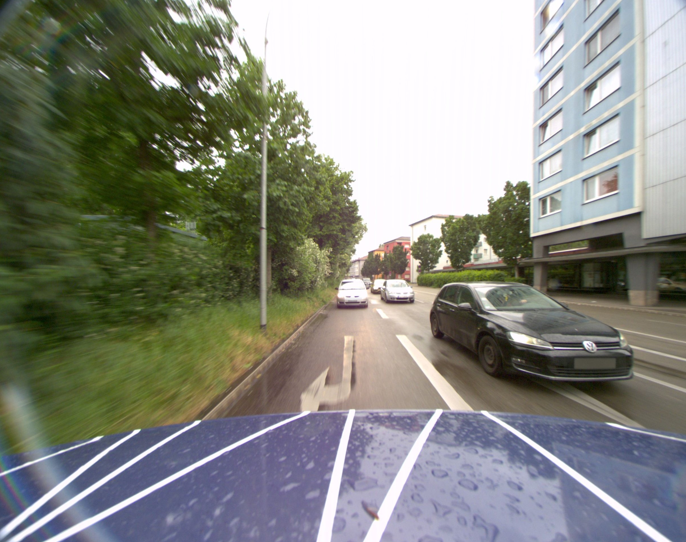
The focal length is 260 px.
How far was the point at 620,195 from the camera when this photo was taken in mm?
12981

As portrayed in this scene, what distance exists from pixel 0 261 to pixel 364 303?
12.5 meters

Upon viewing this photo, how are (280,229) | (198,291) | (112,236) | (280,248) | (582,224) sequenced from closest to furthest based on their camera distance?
(112,236)
(198,291)
(280,229)
(280,248)
(582,224)

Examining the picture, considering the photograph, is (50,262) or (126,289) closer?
(50,262)

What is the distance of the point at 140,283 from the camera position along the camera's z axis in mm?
4363

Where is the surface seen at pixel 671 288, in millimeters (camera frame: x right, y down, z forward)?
(19846, 1042, 14716)

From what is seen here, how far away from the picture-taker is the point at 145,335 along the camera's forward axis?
15.2ft

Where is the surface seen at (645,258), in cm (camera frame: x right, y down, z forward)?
(1477, -57, 1201)

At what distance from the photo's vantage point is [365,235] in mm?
73304

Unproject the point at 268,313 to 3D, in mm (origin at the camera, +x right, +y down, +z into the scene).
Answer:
(-2347, 1370, 8272)

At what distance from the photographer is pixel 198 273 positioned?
575 cm

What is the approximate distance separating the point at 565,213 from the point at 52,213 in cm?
2262

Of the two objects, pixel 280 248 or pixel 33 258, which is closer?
pixel 33 258

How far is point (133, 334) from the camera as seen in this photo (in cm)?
450

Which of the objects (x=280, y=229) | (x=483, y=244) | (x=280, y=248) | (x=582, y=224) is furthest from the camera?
(x=483, y=244)

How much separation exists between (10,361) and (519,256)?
28.6 m

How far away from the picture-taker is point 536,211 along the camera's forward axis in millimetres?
19321

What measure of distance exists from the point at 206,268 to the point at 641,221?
19197mm

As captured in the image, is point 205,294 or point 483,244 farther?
point 483,244

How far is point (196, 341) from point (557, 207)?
2289 cm

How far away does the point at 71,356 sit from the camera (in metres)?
3.43

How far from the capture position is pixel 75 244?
3805mm

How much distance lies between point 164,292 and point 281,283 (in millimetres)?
7966
